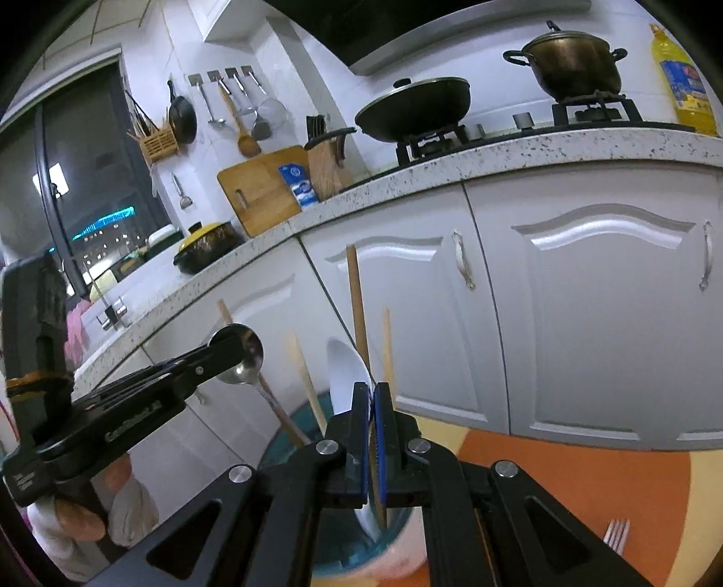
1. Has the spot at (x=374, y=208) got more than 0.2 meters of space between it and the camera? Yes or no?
Yes
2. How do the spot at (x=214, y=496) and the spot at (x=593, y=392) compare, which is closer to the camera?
spot at (x=214, y=496)
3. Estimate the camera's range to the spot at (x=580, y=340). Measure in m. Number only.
0.389
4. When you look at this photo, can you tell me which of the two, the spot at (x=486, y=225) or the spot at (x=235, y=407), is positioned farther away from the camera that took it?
spot at (x=235, y=407)
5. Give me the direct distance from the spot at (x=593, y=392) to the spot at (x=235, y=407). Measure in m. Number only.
0.799
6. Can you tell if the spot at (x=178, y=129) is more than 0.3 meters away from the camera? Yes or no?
Yes
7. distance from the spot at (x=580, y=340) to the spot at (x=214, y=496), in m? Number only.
0.543
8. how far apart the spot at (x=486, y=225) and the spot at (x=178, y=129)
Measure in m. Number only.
1.148
